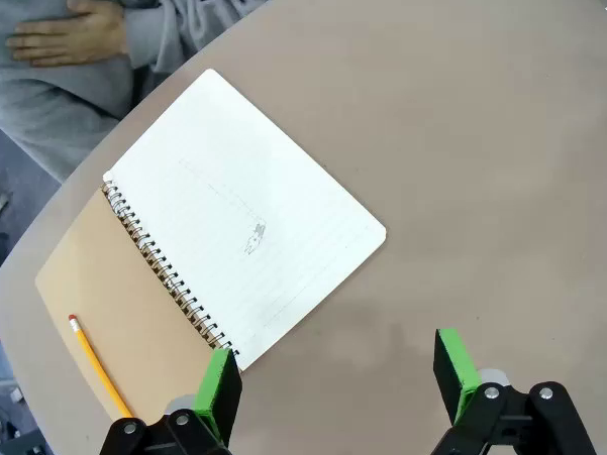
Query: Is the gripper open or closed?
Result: It's open.
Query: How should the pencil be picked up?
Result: Grip it gently around the middle of its shaft, keeping the jaws square to its length.
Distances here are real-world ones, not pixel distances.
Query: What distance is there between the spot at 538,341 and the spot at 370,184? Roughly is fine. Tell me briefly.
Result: Close to 7 inches.
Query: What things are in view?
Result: A spiral notebook, a yellow pencil, a table, a seated person and the gripper's jaws.
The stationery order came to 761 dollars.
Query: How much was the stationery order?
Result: The stationery order cost 761 dollars.
